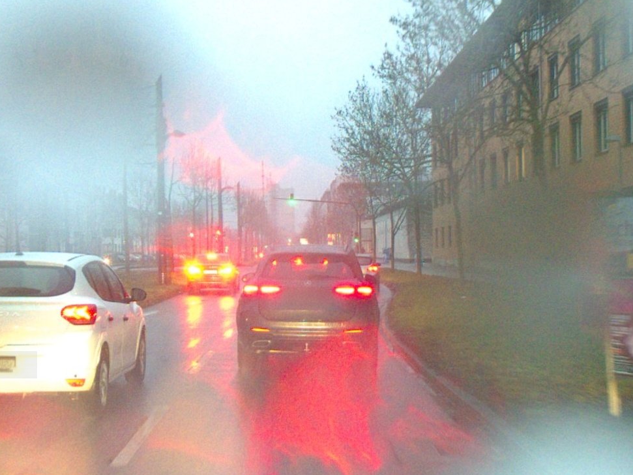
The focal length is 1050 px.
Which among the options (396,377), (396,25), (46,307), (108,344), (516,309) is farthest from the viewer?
(396,25)

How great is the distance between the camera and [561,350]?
14.6 metres

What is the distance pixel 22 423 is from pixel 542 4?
5520 millimetres

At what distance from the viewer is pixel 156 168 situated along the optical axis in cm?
3835

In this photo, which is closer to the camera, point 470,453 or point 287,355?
point 470,453

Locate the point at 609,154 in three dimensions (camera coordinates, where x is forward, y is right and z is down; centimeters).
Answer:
(899, 250, -68)

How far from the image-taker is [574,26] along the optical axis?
8977 millimetres

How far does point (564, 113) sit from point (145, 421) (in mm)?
4499

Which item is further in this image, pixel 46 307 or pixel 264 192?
pixel 264 192

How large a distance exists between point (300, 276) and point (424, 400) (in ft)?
6.80

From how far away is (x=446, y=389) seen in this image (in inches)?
471

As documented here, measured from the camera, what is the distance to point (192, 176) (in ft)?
208

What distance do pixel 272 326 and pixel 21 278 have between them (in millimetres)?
4445

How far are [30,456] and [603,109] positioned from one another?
18.2 feet

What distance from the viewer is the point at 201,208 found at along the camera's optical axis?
1282 centimetres

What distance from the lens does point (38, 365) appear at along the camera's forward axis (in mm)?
8842

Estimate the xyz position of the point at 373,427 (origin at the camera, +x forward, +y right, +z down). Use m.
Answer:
(12.78, 0.70, 2.20)

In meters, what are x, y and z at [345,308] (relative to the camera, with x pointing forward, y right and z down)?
(12.93, 0.35, 0.83)

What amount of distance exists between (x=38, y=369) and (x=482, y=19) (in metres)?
21.0

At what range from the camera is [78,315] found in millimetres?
9009

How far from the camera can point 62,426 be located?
348 inches

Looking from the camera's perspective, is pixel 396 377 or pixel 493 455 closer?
pixel 493 455

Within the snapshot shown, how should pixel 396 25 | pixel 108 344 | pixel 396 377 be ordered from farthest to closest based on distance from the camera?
pixel 396 25, pixel 396 377, pixel 108 344
